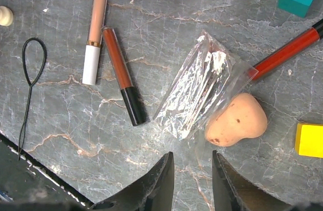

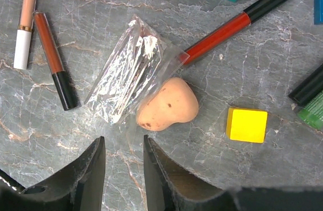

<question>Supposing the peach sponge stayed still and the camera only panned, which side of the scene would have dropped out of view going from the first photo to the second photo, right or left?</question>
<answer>Left.</answer>
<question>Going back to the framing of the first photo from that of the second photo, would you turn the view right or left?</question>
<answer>Left.</answer>
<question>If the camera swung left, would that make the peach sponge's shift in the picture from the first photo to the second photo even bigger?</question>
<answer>No.</answer>
